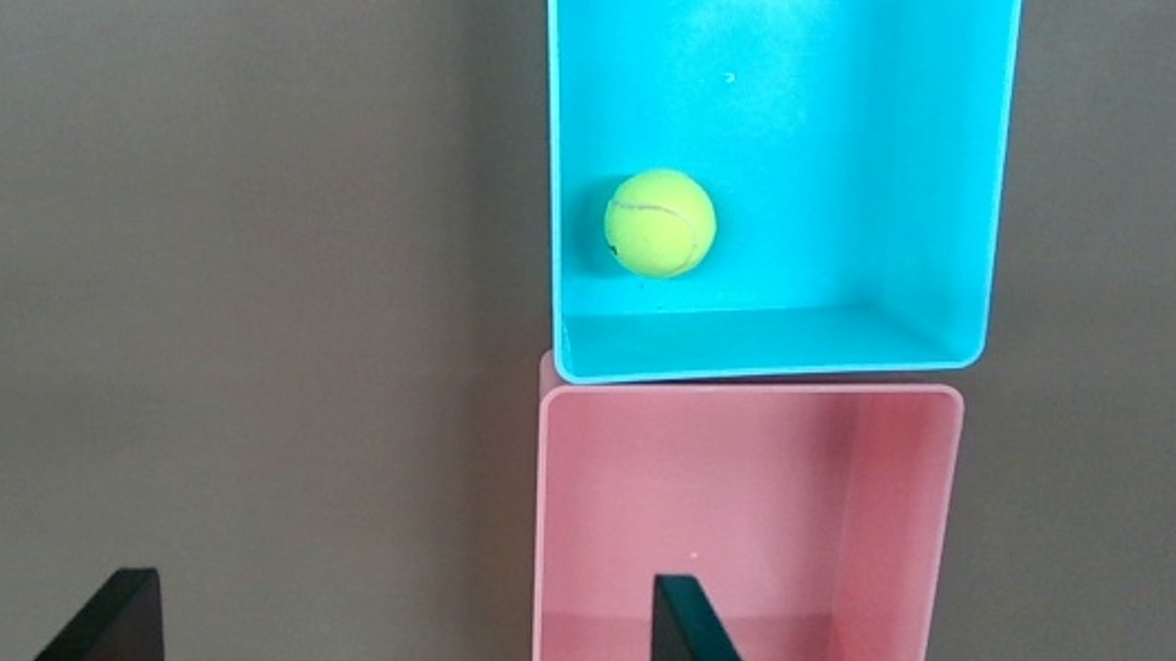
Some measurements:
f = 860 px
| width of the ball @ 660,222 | 7 centimeters |
